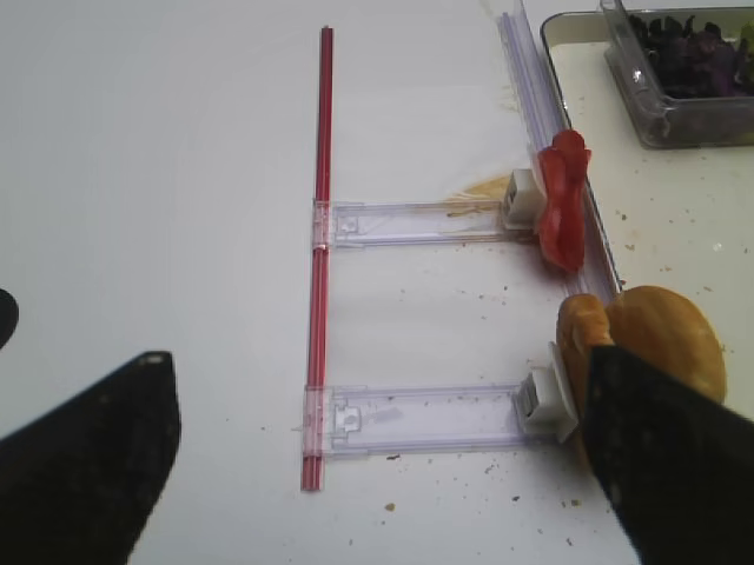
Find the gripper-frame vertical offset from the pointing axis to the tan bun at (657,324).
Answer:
The up/down offset of the tan bun at (657,324) from the tool axis, in the end effector's frame, is 5.8 cm down.
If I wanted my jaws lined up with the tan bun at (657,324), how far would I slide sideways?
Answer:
Close to 13.0 cm to the right.
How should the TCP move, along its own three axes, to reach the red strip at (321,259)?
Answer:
Shift 3.7 cm to the left, 7.6 cm down and 26.1 cm forward.
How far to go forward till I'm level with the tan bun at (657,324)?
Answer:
13.5 cm forward.
